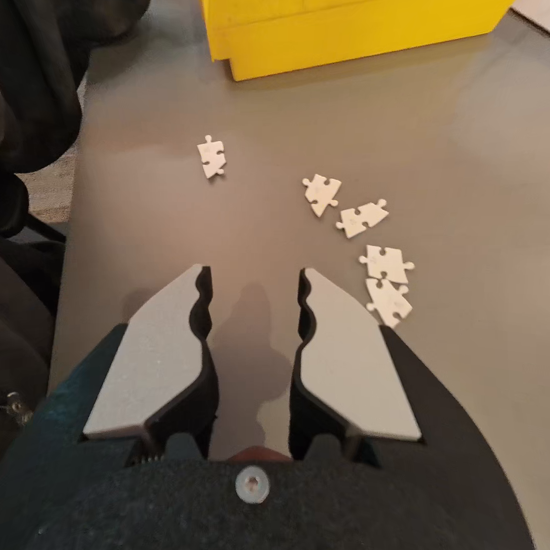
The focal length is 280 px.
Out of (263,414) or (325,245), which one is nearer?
(263,414)

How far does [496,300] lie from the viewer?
21.4cm

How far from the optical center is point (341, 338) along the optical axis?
0.087 meters

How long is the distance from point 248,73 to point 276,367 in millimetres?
286

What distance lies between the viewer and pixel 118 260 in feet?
0.742

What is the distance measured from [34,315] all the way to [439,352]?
300 millimetres

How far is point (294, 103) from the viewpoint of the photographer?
287 millimetres

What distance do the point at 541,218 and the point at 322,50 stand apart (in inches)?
9.67

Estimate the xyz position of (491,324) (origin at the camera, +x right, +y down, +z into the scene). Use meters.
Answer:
(0.154, 0.037, 0.208)

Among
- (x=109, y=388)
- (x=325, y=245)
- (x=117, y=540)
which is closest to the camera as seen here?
(x=117, y=540)

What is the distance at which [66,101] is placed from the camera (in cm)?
27.7

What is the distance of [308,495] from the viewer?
46mm

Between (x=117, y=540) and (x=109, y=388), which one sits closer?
(x=117, y=540)

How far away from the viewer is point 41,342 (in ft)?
0.651

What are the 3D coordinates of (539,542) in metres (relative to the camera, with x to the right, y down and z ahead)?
(0.152, 0.155, 0.161)

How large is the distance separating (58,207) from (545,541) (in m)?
1.403

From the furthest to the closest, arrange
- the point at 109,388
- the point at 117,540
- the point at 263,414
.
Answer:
the point at 263,414
the point at 109,388
the point at 117,540

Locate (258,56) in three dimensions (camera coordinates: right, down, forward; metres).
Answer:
(-0.018, -0.206, 0.280)

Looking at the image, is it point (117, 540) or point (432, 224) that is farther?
point (432, 224)

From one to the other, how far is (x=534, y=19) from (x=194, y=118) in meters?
0.355

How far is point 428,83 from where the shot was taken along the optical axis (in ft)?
0.964

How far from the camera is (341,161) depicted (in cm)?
26.1

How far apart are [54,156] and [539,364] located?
0.478 meters
